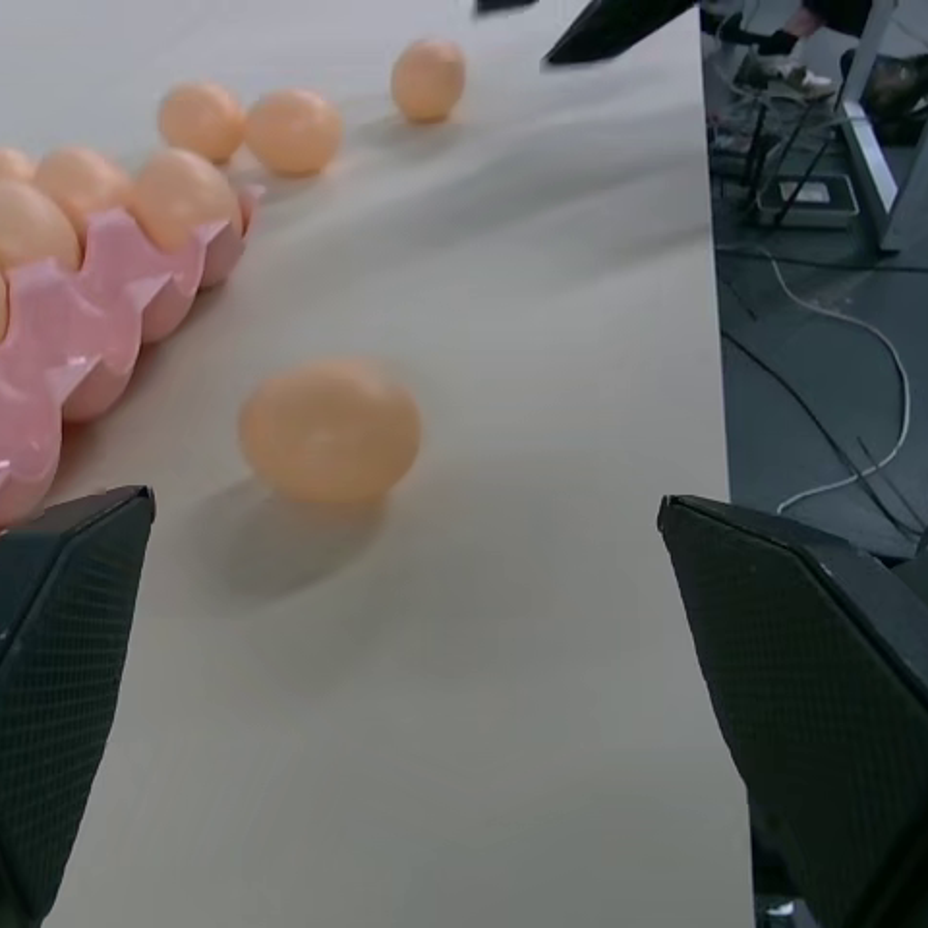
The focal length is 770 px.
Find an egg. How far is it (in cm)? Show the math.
Pixel: (329, 430)
Endpoints: (238, 432), (420, 432)
Size in the image = 420 - 238 = 182 px
True size ≈ 4.6 cm
Distance from the camera = focal length · true size / size in the image = 770 · 4.6 / 182 = 19.5 cm
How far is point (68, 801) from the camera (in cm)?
7.3
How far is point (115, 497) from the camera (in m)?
0.094
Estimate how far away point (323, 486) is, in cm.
19.1
